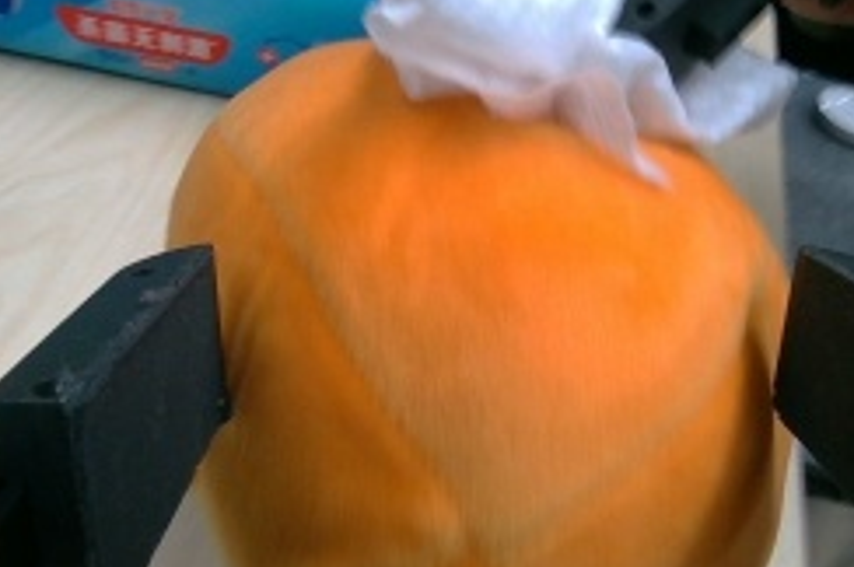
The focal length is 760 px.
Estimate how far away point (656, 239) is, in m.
0.105
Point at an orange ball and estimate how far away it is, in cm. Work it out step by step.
Position in the image: (481, 397)
Opposite edges: (225, 350), (778, 350)
Size in pixels = 778 - 225 = 553 px
Real size ≈ 7.1 cm
Depth = focal length × real size / size in pixels = 760 × 7.1 / 553 = 9.8 cm
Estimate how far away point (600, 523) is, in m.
0.093
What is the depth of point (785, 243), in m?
0.284
